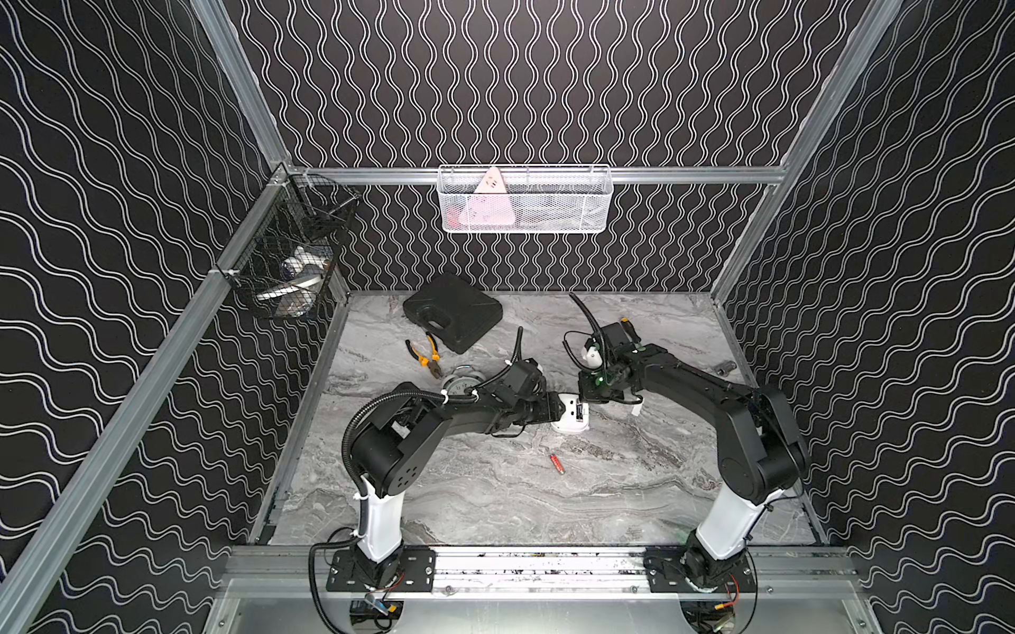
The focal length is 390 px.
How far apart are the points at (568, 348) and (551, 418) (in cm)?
15.8
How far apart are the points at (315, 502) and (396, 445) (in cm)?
48.0
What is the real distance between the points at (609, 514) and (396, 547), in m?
0.434
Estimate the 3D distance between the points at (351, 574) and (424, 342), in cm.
57.2
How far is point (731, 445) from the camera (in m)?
0.486
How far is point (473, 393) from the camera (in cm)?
65.9
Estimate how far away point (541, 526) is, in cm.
81.4
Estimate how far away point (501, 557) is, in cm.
78.6
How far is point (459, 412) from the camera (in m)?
0.588
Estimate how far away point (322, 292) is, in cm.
75.4
